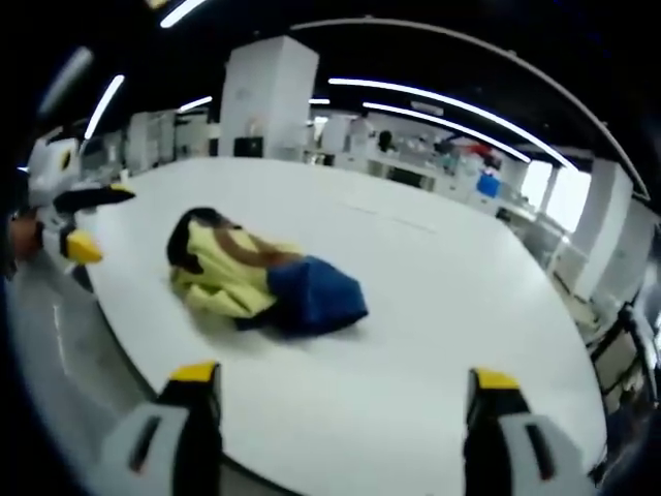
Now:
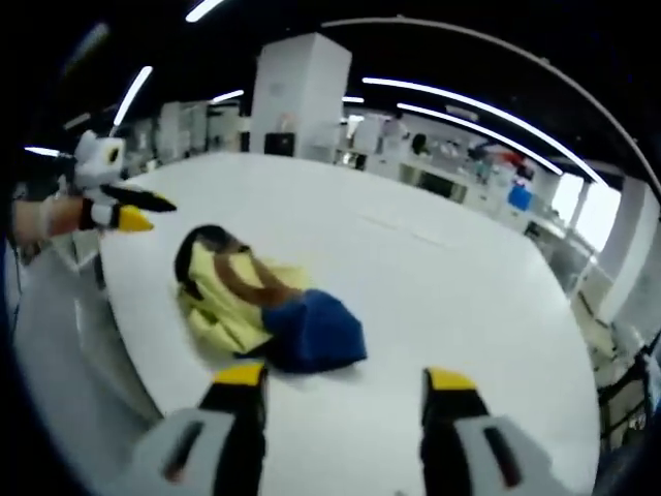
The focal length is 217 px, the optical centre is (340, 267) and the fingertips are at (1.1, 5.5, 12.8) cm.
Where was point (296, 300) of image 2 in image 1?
[300, 261]
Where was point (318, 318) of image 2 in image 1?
[320, 279]
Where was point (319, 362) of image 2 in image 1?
[324, 322]
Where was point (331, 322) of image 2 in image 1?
[332, 282]
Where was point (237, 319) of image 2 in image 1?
[241, 285]
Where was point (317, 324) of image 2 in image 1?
[319, 285]
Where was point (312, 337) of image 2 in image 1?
[315, 298]
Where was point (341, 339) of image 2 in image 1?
[343, 297]
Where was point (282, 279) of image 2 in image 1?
[280, 248]
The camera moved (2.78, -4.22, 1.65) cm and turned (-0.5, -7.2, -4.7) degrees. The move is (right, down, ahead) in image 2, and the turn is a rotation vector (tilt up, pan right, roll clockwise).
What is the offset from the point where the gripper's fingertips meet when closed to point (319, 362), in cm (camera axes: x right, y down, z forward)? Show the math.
Match in image 1: (324, 322)
Lens distortion: too large to triangulate
Depth by eye ≈ 20.3 cm
Right of the camera ≈ -2.1 cm
Down from the camera ≈ 9.6 cm
From the fingertips = (right, down, depth) − fingertips = (-2.1, 9.6, 20.3) − (1.1, 5.5, 12.8) = (-3.2, 4.1, 7.5) cm
Would closing now pinch that exact spot? no
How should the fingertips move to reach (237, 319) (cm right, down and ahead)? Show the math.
Match in image 1: (241, 285)
Lens distortion: too large to triangulate
Depth by eye ≈ 18.8 cm
Right of the camera ≈ -10.0 cm
Down from the camera ≈ 5.1 cm
From the fingertips = (right, down, depth) − fingertips = (-10.0, 5.1, 18.8) − (1.1, 5.5, 12.8) = (-11.1, -0.4, 6.0) cm
Would closing now pinch that exact spot? no
